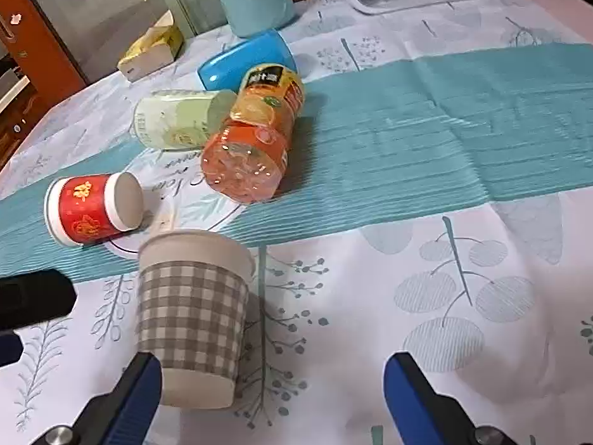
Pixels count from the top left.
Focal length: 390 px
Prompt: Which would be the incorrect pick if the instruction was 'take the one on the left in this view', the red paper cup or the orange bottle at pixel (244, 160)?
Response: The orange bottle.

Prompt: Filling the blank in 'the red paper cup is to the ___ of the orange bottle at pixel (244, 160)', which word makes it true, left or right?
Response: Left.

